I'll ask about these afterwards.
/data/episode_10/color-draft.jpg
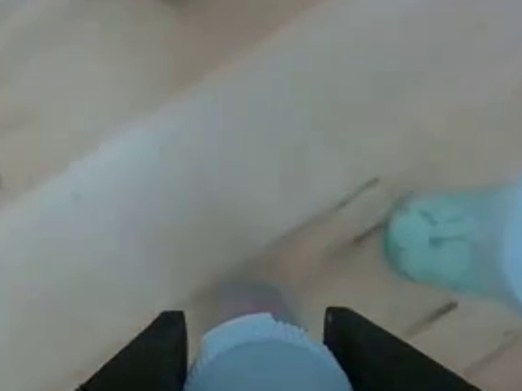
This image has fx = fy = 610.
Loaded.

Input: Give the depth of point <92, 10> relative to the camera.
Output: About 14.9 centimetres
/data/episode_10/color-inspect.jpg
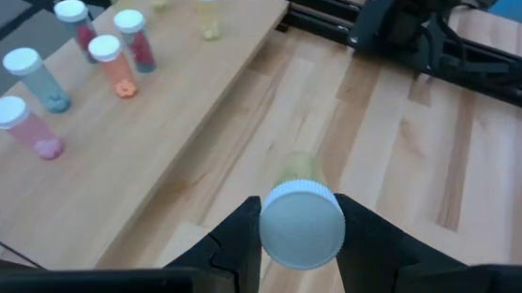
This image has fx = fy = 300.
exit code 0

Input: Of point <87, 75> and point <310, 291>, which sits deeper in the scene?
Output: Point <87, 75>
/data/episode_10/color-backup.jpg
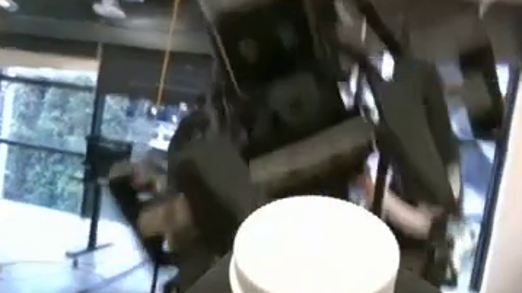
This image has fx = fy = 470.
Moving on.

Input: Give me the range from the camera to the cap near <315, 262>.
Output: About 7.4 centimetres
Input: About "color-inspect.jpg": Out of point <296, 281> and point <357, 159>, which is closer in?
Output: Point <296, 281>
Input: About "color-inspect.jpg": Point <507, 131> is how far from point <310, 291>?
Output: About 32.6 centimetres
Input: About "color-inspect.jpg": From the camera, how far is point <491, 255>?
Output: About 29.6 centimetres
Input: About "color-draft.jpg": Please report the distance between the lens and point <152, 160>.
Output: About 14.9 centimetres
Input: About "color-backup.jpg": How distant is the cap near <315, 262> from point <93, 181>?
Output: About 499.7 centimetres
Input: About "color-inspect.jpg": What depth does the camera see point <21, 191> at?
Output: About 26.6 centimetres
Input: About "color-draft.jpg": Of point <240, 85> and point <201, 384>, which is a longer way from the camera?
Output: Point <240, 85>
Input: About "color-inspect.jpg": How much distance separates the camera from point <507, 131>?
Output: About 37.8 centimetres
